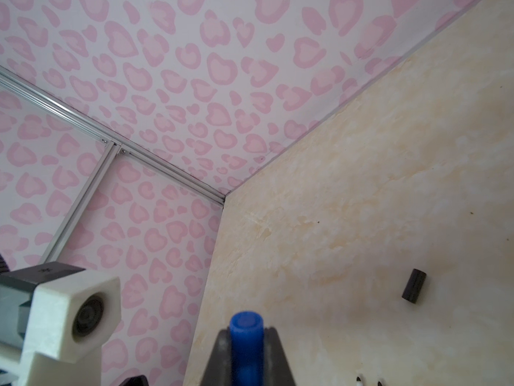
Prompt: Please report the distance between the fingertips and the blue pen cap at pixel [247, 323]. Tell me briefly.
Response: Right now, the blue pen cap at pixel [247, 323] is 13 millimetres from the gripper tips.

